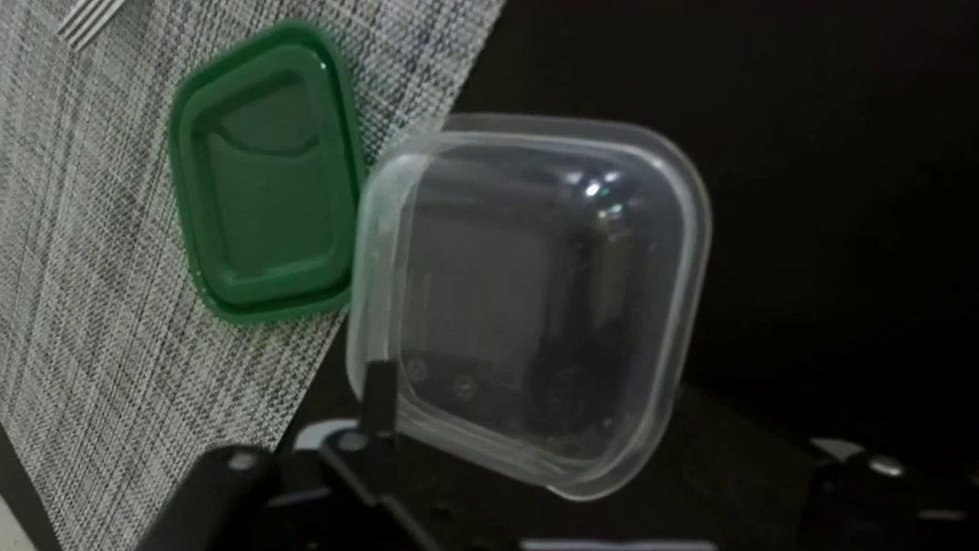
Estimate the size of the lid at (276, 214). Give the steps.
Actual size ≈ 9.3 cm
Edge pixels: (245, 41), (295, 317)
Size in the image = √((295 - 245)² + (317 - 41)²) = 280 px
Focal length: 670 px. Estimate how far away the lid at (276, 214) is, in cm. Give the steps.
Depth = focal length · actual size / size in the image = 670 · 9.3 / 280 = 22.3 cm
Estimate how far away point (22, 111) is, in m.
0.33
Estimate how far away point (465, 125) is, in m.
0.18
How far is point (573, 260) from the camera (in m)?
0.15
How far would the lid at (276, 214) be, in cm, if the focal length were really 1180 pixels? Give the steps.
Depth = focal length · actual size / size in the image = 1180 · 9.3 / 280 = 39.2 cm
